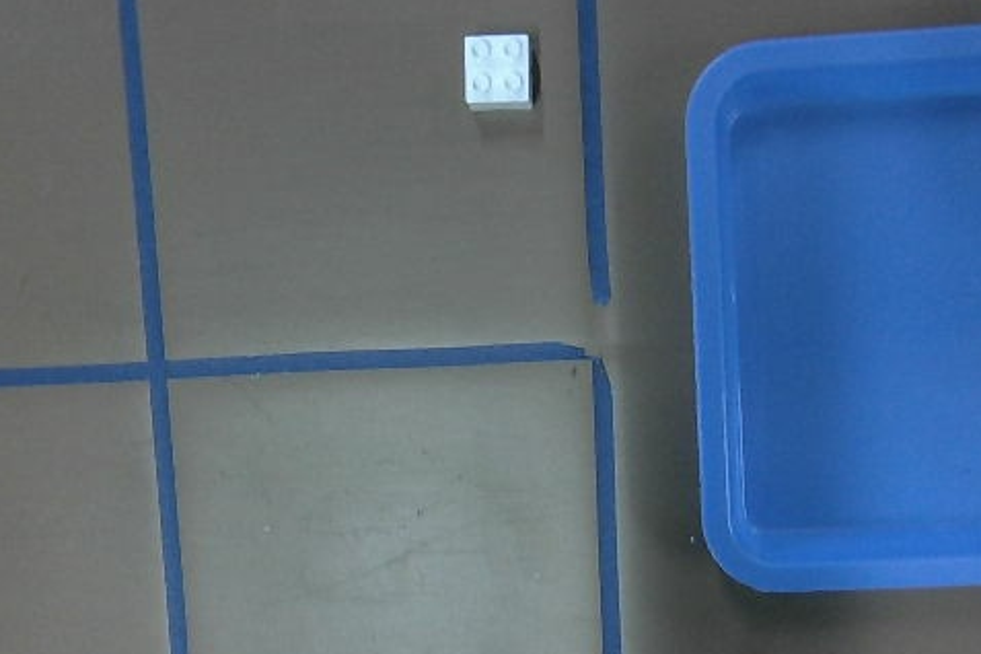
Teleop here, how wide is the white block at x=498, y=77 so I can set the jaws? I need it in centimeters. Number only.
3.4
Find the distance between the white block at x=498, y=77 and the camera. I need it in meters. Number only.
0.484
